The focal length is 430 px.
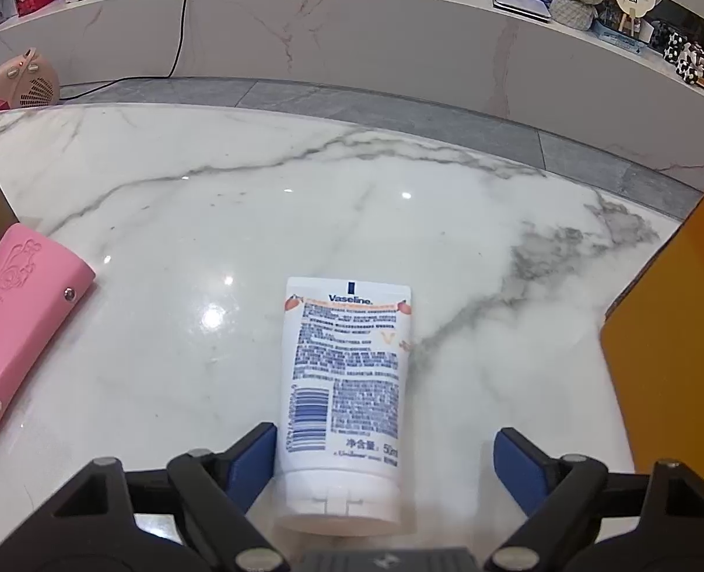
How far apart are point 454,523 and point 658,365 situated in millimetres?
102

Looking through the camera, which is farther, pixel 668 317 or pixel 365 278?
pixel 365 278

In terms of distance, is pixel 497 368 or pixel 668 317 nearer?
pixel 668 317

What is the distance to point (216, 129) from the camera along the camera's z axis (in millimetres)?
276

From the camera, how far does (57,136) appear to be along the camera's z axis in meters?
0.281

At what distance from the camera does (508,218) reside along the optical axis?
0.236 meters

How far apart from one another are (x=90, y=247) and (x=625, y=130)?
3.965 ft

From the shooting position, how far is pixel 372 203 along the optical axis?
0.773 feet

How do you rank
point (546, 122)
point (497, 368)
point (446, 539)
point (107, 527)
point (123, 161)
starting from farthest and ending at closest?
point (546, 122) → point (123, 161) → point (497, 368) → point (446, 539) → point (107, 527)

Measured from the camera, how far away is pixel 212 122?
282mm

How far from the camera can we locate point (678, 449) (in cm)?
12.3

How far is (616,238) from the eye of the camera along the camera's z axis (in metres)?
0.235

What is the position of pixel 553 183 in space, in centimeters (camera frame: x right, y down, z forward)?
(13.0, -7.0, 26.2)

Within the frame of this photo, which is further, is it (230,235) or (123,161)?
(123,161)

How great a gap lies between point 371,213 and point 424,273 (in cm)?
4.7

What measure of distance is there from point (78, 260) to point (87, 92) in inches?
52.47

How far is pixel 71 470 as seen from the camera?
14.0 centimetres

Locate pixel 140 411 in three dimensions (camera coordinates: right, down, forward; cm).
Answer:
(-8.7, 4.8, 15.8)

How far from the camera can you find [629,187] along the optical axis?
0.941m

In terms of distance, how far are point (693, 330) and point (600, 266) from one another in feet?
0.335

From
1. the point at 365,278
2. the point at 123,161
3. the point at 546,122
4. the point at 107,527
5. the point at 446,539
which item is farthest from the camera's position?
the point at 546,122

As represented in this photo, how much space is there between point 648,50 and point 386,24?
73.7 cm

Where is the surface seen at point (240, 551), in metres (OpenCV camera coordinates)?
(-0.018, 0.039, 0.056)
